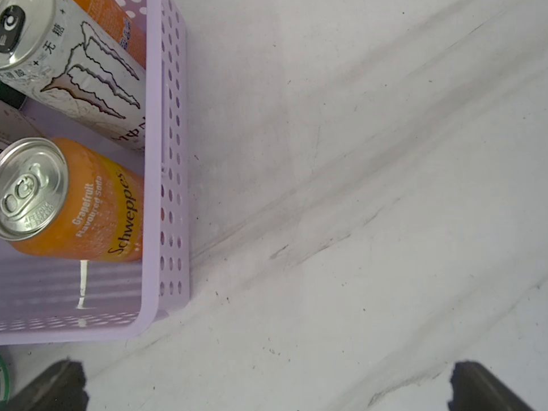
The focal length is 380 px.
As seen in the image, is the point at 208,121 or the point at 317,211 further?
the point at 208,121

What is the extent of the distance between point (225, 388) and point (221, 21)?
0.28 metres

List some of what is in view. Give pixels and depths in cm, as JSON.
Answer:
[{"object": "basket", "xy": [150, 120], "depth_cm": 23.3}]

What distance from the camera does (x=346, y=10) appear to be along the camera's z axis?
30.7 centimetres

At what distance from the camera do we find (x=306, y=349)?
274 mm

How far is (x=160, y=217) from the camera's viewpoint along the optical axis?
0.22m

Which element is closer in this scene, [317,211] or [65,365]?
[65,365]

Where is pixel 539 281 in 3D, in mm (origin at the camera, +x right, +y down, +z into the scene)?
(170, 44, 254)

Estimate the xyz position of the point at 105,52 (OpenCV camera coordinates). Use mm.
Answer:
(-102, -87, 221)

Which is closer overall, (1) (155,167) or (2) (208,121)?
(1) (155,167)

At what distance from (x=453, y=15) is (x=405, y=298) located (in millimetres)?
206

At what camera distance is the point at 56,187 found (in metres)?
0.20

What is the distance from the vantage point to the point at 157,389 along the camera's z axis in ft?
0.95

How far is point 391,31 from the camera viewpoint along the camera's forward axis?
297mm

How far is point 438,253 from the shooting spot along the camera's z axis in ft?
0.88

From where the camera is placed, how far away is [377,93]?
0.29 meters

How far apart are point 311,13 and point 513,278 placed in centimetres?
23.9

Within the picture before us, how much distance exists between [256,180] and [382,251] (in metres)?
0.10
